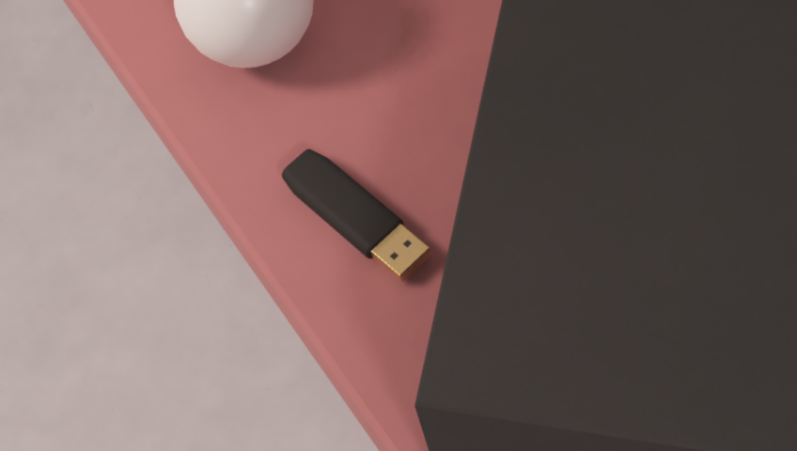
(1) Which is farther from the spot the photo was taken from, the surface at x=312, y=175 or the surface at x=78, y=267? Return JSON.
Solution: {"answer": "surface at x=78, y=267"}
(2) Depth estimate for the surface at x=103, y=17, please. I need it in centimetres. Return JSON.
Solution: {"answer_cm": 43.1}
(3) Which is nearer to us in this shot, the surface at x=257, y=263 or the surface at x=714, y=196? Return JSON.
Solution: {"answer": "surface at x=714, y=196"}
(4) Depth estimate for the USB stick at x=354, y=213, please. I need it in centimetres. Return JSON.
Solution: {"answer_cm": 37.3}
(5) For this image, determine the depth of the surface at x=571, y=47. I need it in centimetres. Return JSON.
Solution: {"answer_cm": 32.8}
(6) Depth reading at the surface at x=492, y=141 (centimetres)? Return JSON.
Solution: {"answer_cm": 31.8}
